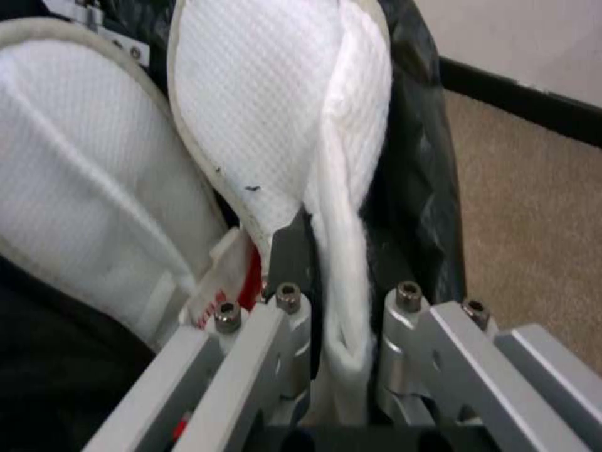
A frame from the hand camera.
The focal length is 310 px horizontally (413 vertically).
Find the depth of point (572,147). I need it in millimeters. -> Roughly 586 millimeters.
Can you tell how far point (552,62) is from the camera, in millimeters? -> Its depth is about 568 millimeters.
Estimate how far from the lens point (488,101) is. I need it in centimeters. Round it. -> Point (488,101) sits about 66 centimeters away.
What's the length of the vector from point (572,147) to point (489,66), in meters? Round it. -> Around 0.19 meters, point to point.
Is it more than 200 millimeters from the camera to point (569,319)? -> yes
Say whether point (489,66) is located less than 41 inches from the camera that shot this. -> yes
